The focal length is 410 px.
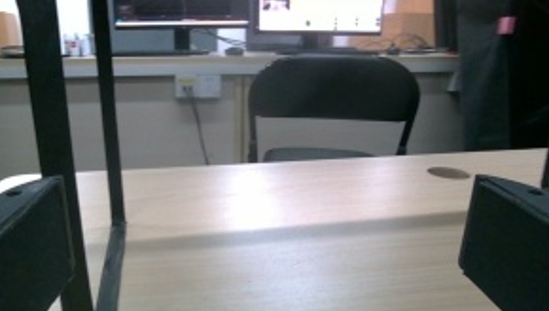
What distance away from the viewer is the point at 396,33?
2.20 metres

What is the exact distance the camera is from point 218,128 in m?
1.61

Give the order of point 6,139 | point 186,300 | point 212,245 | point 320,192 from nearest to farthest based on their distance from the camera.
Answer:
1. point 186,300
2. point 212,245
3. point 320,192
4. point 6,139

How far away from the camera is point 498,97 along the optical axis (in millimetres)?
1537

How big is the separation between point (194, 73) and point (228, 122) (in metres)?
0.23

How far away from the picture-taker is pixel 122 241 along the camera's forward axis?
33.5 cm

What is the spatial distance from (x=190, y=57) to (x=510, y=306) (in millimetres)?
1533

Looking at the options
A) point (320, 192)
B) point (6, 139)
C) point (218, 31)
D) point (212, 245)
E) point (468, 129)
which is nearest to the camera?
point (212, 245)

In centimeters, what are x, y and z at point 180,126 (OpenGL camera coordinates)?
(-36.4, 11.3, -156.7)

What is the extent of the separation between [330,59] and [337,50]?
37.84 inches

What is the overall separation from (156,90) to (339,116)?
737 millimetres

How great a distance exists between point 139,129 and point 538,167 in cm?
127.8

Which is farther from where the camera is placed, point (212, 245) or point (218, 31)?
point (218, 31)

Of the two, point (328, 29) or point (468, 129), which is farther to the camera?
point (328, 29)

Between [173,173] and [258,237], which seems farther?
[173,173]

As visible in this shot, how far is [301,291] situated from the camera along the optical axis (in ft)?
0.94

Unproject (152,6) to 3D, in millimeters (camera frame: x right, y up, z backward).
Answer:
(-535, 649, -1759)

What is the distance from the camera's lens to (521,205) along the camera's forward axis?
0.275ft

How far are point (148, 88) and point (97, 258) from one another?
1.27 m

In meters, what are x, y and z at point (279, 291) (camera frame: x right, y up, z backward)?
(0.003, -0.094, -0.285)

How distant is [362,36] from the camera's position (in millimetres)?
2008

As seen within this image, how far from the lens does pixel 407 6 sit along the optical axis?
2212 millimetres

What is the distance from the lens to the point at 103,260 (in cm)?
30.9
